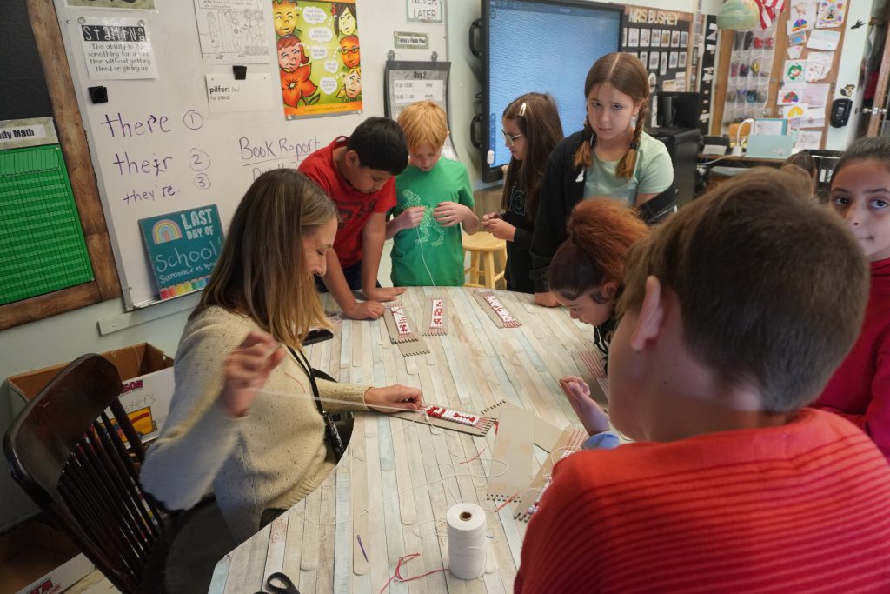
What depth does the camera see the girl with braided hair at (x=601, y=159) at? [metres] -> about 1.926 m
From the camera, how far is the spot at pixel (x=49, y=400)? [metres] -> about 1.195 m
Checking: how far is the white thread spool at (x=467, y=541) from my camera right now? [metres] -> about 1.006 m
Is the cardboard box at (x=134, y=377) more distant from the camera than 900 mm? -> yes
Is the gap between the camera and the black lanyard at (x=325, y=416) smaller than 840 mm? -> no
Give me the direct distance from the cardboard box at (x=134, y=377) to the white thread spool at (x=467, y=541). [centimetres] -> about 144.2 cm
